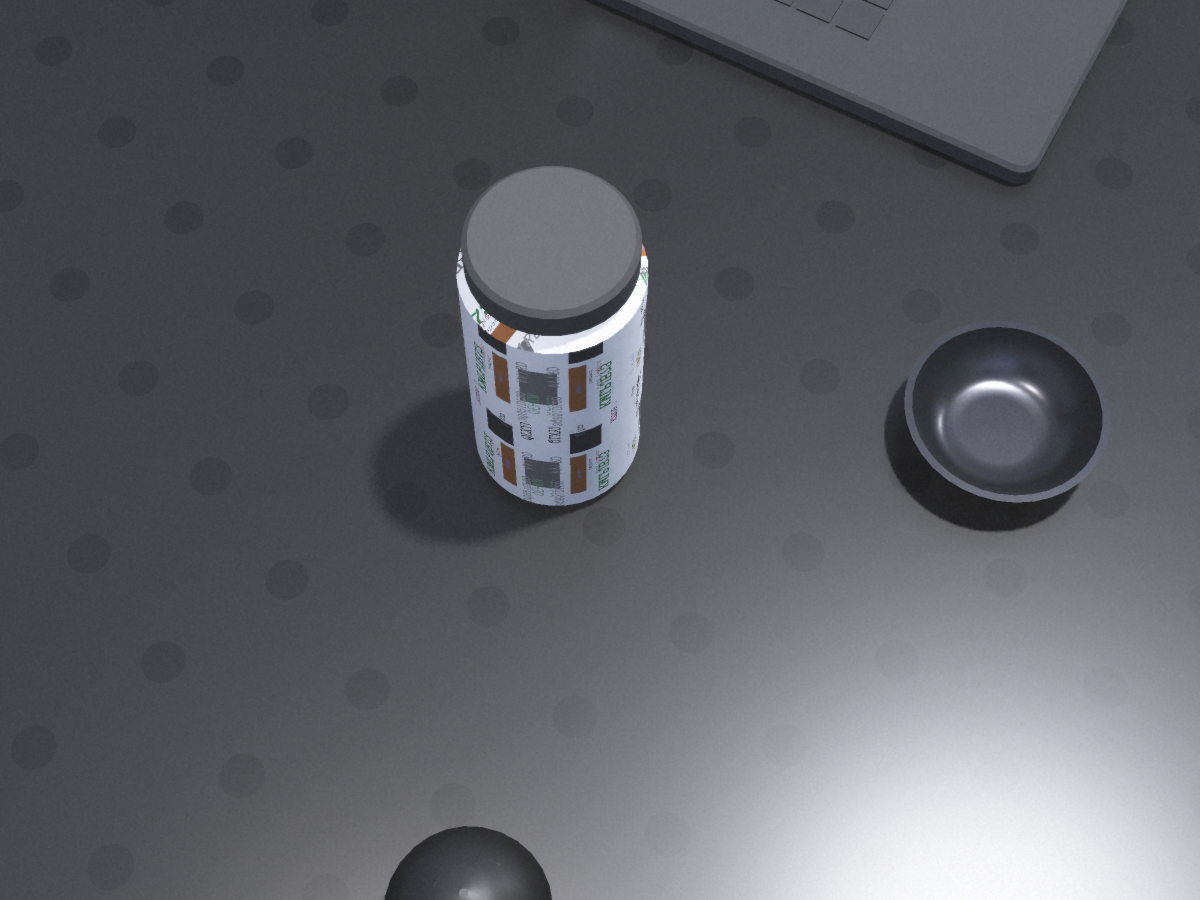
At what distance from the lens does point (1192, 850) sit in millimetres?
658

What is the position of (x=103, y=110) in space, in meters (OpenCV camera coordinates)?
(-0.214, -0.147, 0.799)

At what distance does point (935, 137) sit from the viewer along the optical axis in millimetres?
784

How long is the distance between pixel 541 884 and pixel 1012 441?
26.0 cm

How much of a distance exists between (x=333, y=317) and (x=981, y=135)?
0.927ft

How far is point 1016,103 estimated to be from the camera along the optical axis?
78.9 cm

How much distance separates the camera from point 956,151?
784mm

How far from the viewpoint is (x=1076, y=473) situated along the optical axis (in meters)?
0.702

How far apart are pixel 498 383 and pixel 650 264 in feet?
0.500

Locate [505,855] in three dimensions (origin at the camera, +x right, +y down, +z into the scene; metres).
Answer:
(-0.031, 0.133, 0.606)

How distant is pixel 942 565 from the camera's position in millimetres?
707

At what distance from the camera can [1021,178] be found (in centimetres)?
78.0

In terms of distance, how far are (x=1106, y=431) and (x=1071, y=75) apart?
0.178 metres

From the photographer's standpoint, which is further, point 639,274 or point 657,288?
point 657,288

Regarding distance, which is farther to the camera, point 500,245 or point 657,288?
point 657,288

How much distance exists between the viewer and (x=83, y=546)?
70.8 centimetres

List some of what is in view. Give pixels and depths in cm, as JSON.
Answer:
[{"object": "bowl", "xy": [1007, 411], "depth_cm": 73.2}]
